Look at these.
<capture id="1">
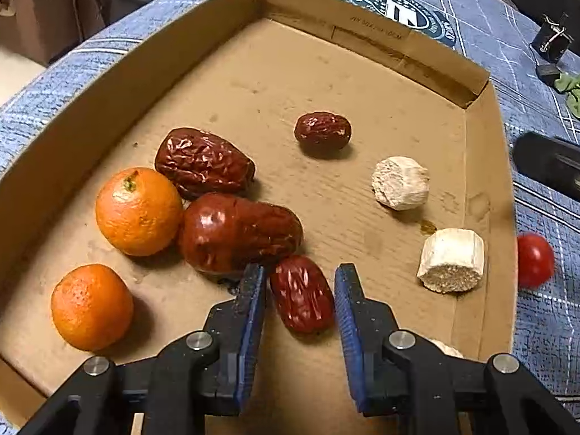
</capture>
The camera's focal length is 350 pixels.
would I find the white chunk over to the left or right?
right
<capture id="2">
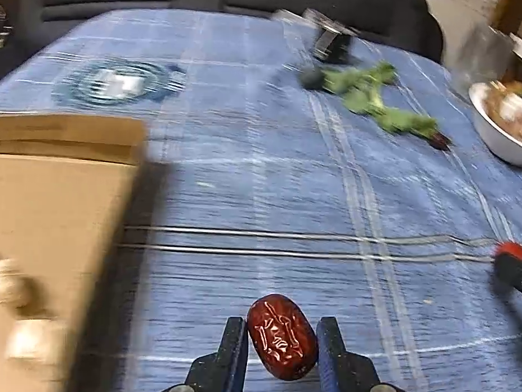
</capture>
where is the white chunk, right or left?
left
